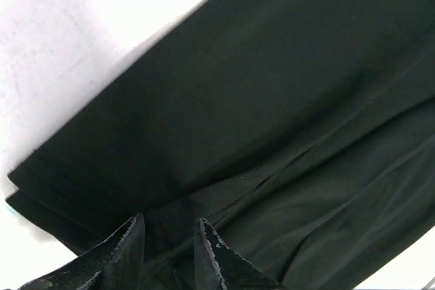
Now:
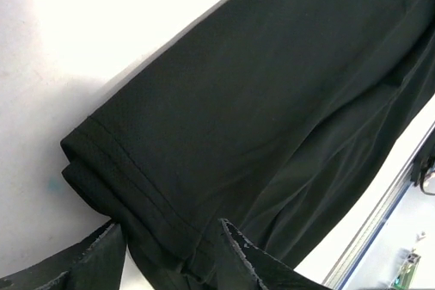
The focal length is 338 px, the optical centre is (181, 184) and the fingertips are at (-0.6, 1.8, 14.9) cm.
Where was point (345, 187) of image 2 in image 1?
[415, 208]
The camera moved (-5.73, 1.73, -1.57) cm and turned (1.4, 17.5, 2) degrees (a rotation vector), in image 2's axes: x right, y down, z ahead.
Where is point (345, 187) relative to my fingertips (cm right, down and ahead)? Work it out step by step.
Same point in image 1: (415, 208)
Lens distortion: small
Corrected for the turn = (415, 208) rotated by (-1.4, -17.5, -2) degrees = (287, 207)
Shift in x = 287 - 345 = -58 px
Pixels from centre = 287 - 181 = 106 px
Depth = (focal length * move right - pixels from centre * move ahead) / shift = (338 * (-5.73) - 106 * (-1.57)) / (-58) = (-1936.74 - (-166.42)) / (-58) = -1770.32 / (-58) = 30.5 cm
Right of the camera = (x - centre x) * depth / focal length = (345 - 181) * 30.5 / 338 = 14.8 cm
Down from the camera = (y - centre y) * depth / focal length = (187 - 184) * 30.5 / 338 = 0.3 cm
From the fingertips = (right, down, depth) - fingertips = (14.8, 0.3, 30.5) - (-0.6, 1.8, 14.9) = (15.4, -1.5, 15.6) cm
Between the fingers? no
